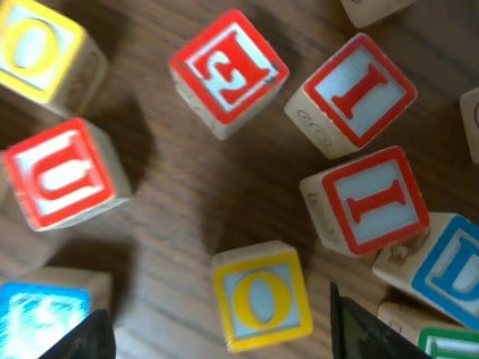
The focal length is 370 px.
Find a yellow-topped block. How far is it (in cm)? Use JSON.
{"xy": [260, 293], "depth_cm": 12.3}
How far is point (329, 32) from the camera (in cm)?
15.5
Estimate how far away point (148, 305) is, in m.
0.153
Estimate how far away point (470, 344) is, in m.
0.123
